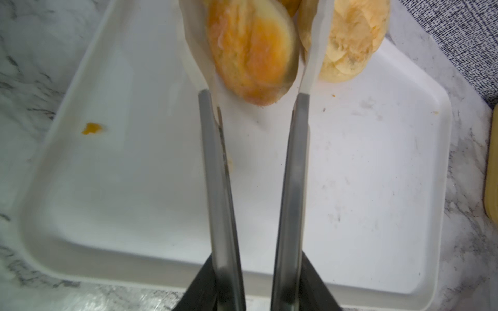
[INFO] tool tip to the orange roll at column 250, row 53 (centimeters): 10.6
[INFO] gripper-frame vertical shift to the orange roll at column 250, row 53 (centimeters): up: 9.3
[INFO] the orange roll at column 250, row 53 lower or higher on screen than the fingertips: higher
